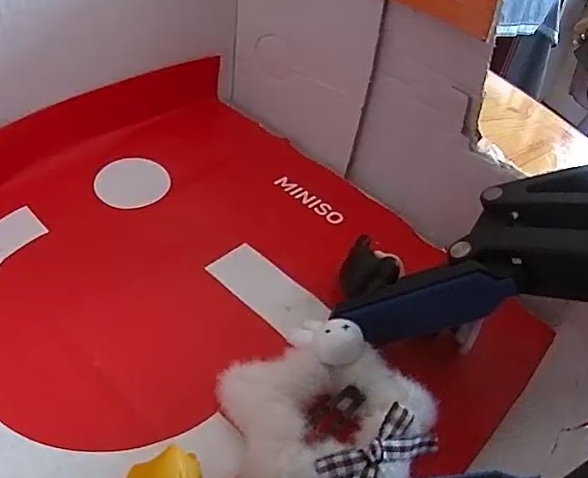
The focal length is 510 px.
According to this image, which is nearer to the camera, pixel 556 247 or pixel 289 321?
pixel 556 247

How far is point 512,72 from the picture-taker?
5.027 ft

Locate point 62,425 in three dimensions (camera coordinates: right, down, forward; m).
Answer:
(-0.064, 0.051, 0.125)

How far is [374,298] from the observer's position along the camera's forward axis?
15.1cm

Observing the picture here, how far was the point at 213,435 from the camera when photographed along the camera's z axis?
13.3 centimetres

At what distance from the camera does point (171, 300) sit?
0.167m

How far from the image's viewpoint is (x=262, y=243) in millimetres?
196

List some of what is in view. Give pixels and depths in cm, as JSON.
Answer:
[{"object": "dark tuft", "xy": [366, 271], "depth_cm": 16.6}]

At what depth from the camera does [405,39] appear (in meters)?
0.192

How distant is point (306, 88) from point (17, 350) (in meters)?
0.170

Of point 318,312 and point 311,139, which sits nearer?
point 318,312

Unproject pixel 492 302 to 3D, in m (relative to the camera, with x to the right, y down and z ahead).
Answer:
(0.059, 0.015, 0.141)

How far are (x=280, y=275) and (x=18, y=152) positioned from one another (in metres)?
0.119

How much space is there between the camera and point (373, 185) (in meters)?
0.236

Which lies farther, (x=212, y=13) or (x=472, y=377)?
(x=212, y=13)

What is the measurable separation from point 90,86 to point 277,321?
13.1 centimetres

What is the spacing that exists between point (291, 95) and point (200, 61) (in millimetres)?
48

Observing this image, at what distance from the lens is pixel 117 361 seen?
0.475 feet
